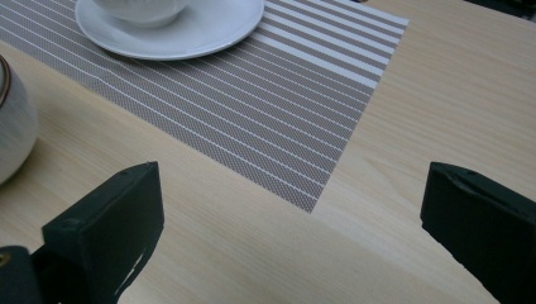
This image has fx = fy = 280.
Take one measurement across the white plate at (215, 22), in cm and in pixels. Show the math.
Physical size ≈ 16.9 cm
Edges: (81, 29), (253, 29)
Size in the image = 253 - 81 = 172 px
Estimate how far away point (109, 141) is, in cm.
21.9
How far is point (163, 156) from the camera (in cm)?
21.5
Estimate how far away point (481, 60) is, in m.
0.314
